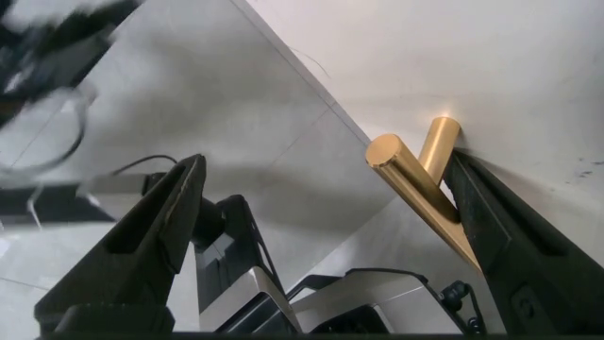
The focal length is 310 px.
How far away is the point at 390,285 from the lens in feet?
2.38

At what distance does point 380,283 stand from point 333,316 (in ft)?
0.46

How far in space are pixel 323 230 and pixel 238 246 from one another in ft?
1.65

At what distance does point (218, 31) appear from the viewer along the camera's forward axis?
0.64 m

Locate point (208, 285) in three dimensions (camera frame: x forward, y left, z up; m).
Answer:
(0.597, 0.180, -0.228)

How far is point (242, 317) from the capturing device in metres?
0.51

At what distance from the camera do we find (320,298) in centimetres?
79.9

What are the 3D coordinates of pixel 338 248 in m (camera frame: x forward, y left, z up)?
(1.140, -0.139, -0.297)

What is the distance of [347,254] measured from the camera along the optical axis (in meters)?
1.09

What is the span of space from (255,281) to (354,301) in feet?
1.07

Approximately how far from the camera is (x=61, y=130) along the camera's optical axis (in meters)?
0.70

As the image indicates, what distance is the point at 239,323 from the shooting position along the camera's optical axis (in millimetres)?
512

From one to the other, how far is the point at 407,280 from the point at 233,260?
0.41m

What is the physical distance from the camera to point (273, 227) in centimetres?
100.1

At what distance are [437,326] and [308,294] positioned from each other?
0.34m

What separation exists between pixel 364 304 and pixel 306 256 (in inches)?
17.09

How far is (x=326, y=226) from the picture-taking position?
41.30 inches

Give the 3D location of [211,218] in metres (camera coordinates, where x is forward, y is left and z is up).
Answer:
(0.675, 0.194, -0.110)
